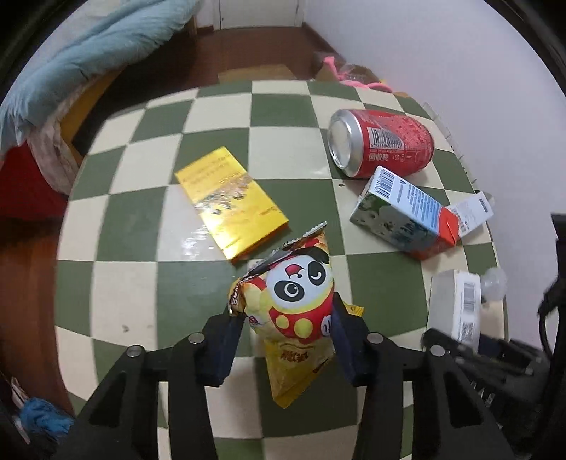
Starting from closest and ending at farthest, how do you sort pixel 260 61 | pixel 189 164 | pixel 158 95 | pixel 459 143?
pixel 189 164
pixel 459 143
pixel 158 95
pixel 260 61

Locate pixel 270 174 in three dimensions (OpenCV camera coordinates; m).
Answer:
(-0.014, -0.059, 0.193)

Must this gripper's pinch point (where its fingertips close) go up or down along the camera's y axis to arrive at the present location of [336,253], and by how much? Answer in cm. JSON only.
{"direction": "up", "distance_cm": 2.4}

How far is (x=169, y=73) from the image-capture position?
3.093 feet

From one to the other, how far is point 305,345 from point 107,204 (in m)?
0.226

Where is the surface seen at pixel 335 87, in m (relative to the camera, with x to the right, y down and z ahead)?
(0.076, -0.228, 0.260)

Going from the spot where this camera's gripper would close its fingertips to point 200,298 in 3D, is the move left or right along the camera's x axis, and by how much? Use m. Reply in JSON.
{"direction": "left", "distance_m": 0.064}

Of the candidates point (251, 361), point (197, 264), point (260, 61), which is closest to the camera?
point (251, 361)

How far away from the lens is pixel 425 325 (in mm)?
156

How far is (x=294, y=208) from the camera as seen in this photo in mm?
183

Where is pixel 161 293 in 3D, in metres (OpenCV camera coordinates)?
(-0.098, 0.042, 0.148)

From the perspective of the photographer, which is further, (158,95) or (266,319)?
(158,95)

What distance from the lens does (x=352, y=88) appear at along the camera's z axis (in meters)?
0.265

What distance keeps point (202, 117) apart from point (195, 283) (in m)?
0.191

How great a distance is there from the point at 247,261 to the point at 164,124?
204 millimetres

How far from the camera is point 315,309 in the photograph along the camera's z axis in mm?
103

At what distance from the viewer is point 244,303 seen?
105 mm

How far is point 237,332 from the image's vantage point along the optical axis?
98 millimetres

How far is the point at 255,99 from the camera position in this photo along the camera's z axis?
0.764 feet

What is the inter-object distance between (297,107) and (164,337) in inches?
10.99

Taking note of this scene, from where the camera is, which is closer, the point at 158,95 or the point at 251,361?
the point at 251,361

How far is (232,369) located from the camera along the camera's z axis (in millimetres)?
135

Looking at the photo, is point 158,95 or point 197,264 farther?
point 158,95

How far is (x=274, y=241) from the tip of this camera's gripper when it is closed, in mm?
53

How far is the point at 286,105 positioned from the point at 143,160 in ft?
0.591

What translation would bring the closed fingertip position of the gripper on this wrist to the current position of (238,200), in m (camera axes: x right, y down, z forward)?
(-0.036, -0.066, 0.036)

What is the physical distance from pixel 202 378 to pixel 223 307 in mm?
89
